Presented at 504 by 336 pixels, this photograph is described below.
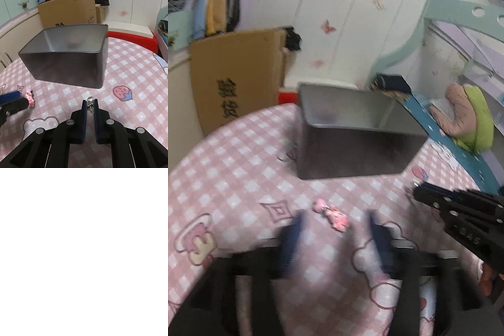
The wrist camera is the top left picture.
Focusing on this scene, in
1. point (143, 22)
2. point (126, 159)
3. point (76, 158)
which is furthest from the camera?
point (143, 22)

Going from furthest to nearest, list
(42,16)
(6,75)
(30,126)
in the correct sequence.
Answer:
(42,16) → (6,75) → (30,126)

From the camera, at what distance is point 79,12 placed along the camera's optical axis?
57.9 centimetres

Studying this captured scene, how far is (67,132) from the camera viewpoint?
0.070 metres

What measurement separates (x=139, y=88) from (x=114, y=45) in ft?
0.410

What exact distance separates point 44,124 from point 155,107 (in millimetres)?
169

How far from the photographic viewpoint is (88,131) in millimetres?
116

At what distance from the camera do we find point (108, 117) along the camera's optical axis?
0.287 ft

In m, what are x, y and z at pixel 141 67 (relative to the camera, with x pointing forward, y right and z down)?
(0.165, 0.111, -0.032)

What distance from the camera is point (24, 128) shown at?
12.7 centimetres

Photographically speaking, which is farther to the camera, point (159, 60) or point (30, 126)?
point (159, 60)

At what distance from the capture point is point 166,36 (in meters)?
0.733

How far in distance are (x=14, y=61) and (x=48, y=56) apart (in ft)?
0.756

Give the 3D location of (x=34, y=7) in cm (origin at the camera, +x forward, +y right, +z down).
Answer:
(66.4, -52.9, -77.3)

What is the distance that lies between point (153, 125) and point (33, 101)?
19.1cm

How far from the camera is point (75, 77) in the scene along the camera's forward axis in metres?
0.145

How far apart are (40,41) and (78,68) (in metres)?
0.130

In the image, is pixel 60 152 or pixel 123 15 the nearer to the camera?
pixel 60 152

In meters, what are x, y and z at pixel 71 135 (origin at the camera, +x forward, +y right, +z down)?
(0.070, -0.011, 0.041)

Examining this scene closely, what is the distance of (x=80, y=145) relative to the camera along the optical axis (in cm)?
10.6

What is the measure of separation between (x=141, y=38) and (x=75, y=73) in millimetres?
1108

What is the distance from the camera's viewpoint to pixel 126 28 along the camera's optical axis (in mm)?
950

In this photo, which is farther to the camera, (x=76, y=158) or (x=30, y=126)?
(x=30, y=126)
